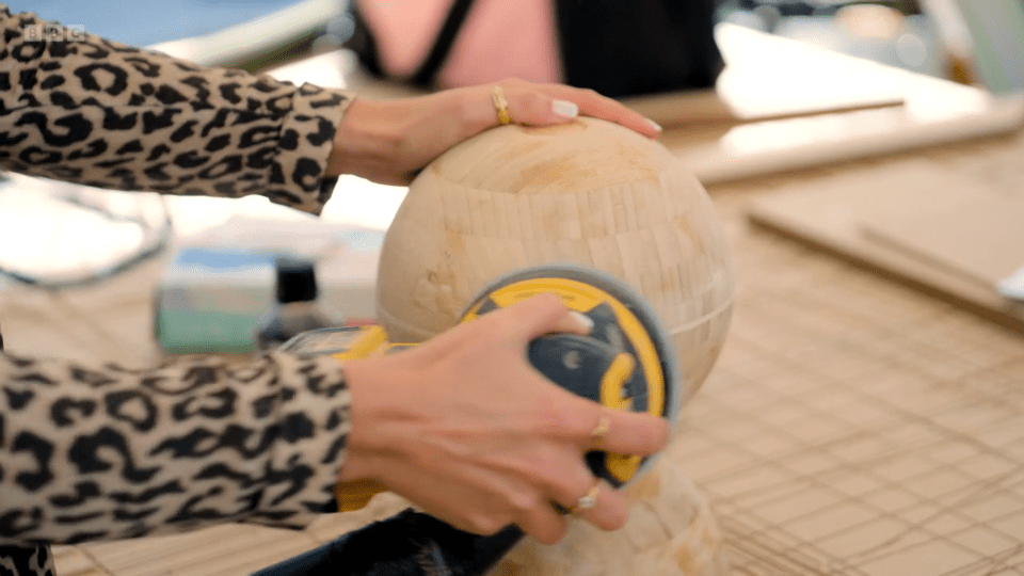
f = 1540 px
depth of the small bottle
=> 105.0 cm.
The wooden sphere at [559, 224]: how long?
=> 17.9 cm.
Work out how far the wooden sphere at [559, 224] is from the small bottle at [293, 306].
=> 29.4 cm.
